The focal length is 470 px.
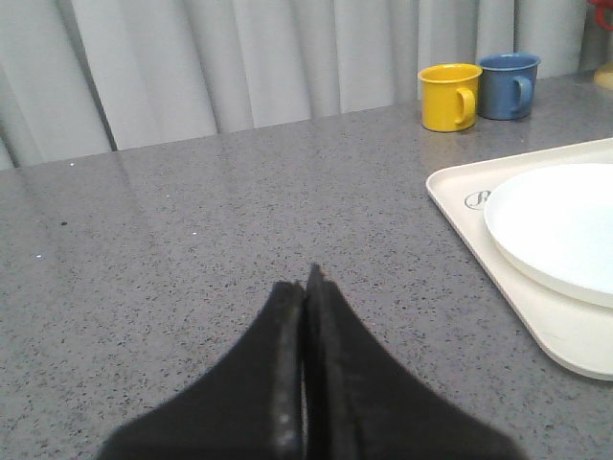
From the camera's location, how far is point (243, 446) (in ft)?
0.18

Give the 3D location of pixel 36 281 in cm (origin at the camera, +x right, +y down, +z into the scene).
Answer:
(-24.8, 6.7, 43.5)

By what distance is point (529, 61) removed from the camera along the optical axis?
0.61 m

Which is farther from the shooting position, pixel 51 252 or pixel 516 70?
pixel 516 70

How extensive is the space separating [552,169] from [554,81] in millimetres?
348

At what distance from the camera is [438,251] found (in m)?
0.39

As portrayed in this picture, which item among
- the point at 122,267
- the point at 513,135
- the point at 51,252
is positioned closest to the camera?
the point at 122,267

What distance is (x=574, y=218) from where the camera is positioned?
1.318 ft

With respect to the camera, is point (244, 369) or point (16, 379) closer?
point (244, 369)

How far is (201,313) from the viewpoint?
365 mm

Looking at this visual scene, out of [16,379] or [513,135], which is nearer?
[16,379]

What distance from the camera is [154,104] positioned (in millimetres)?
680

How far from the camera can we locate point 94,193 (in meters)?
0.59

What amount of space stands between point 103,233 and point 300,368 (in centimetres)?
46.3

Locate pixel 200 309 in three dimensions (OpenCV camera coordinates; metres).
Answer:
(-0.084, 0.079, 0.370)

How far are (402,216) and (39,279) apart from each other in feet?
1.13

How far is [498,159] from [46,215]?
1.680 ft

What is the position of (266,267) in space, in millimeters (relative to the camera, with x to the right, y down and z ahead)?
(-35, 51, 405)

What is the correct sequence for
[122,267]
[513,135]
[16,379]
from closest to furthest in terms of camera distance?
[16,379], [122,267], [513,135]

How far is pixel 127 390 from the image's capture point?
1.019ft

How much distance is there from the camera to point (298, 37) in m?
0.67

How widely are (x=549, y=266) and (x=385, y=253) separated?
123 millimetres

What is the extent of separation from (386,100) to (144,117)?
1.193 ft
